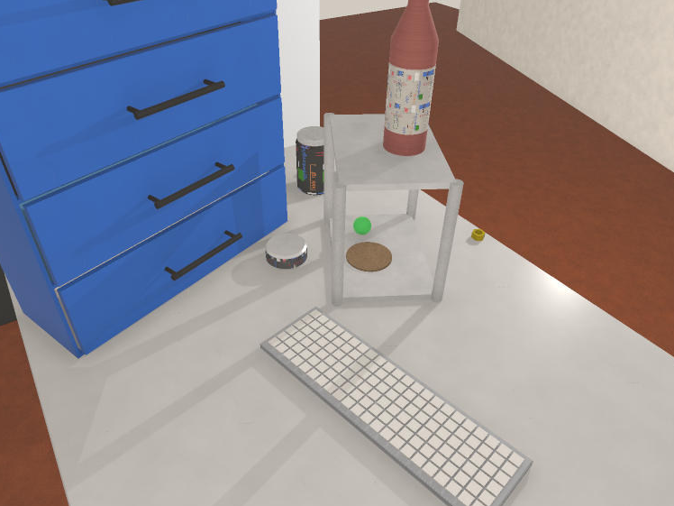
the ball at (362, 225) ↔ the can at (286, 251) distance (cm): 18
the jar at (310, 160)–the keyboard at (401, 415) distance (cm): 66
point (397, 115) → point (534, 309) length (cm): 44
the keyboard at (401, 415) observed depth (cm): 78
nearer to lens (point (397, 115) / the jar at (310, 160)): point (397, 115)
